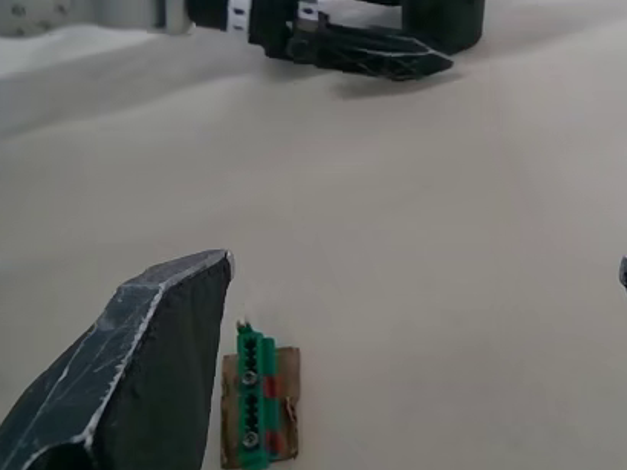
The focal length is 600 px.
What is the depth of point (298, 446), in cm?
19.9
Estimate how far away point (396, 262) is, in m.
0.247
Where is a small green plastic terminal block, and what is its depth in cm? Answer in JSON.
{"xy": [260, 438], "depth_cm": 18.9}
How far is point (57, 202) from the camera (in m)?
0.277
